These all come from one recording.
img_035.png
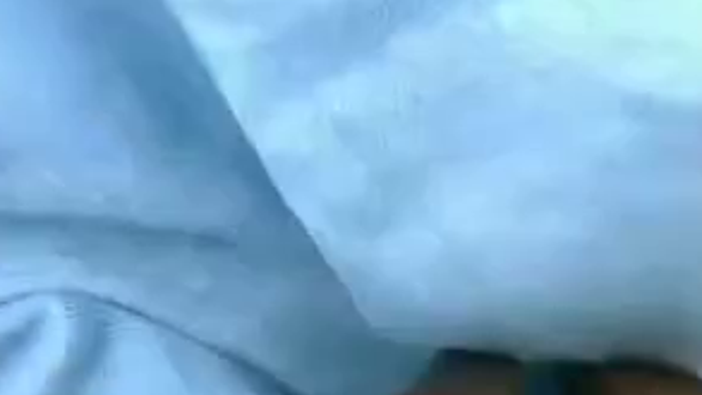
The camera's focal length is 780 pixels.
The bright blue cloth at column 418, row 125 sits 85mm from the camera.
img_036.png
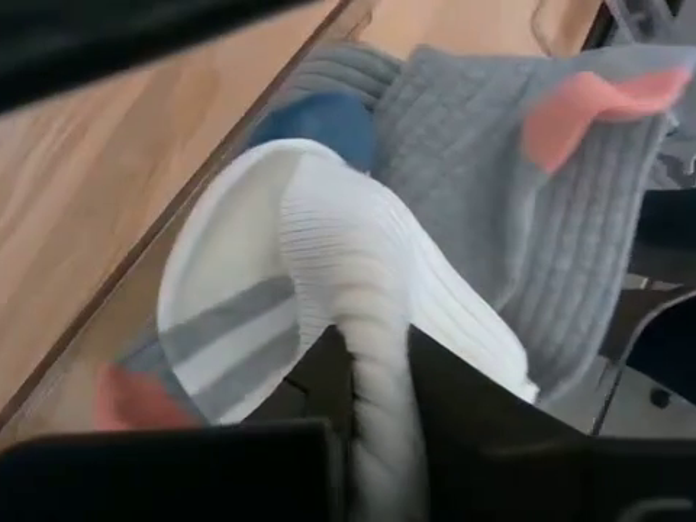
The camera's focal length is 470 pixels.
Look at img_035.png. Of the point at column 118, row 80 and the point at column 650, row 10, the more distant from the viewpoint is the point at column 118, row 80.
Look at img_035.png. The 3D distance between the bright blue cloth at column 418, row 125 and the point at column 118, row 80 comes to 38mm.
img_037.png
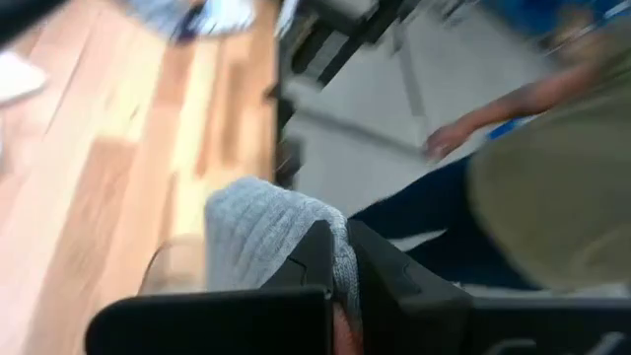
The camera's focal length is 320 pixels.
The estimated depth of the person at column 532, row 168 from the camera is 614mm.
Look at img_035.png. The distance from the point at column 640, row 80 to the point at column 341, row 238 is 37mm.
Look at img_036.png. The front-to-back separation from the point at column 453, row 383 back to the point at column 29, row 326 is 93mm.
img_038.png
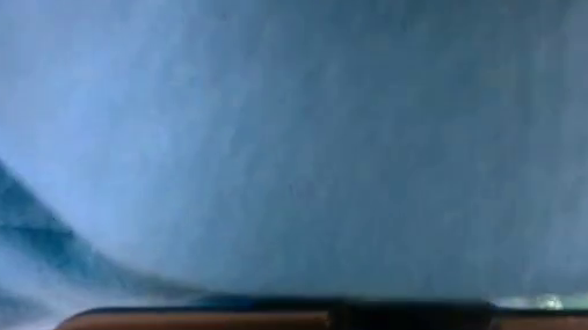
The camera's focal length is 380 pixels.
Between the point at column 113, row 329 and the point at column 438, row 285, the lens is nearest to the point at column 113, row 329.
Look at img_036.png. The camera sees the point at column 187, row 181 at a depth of 192mm.
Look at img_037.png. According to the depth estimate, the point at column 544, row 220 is 592mm from the camera.
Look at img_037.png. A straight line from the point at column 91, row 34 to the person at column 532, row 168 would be 775mm long.
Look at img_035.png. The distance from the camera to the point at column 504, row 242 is 84mm.
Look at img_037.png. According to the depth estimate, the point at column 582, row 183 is 548mm from the camera.
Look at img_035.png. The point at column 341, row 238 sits 89mm from the camera.
